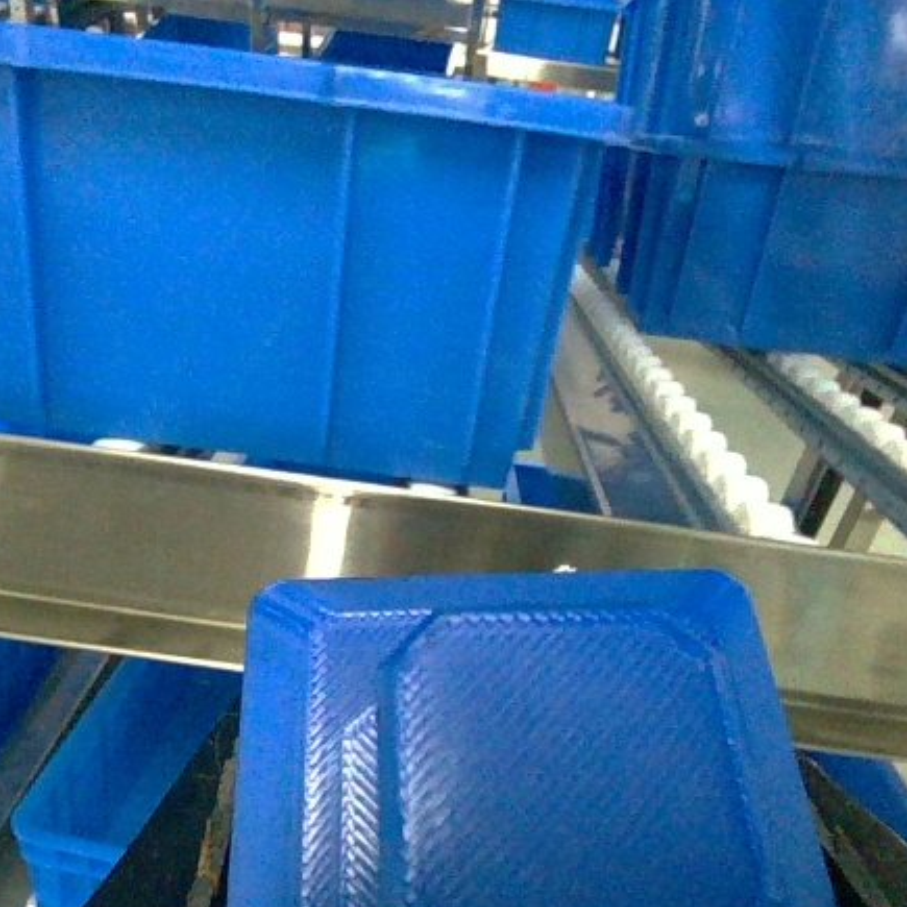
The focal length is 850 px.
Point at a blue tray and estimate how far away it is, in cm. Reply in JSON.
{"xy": [518, 785], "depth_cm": 6.4}
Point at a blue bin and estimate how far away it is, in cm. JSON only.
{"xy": [96, 760], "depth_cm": 74.8}
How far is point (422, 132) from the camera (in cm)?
32.2
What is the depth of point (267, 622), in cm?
7.1
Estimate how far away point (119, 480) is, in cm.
32.9
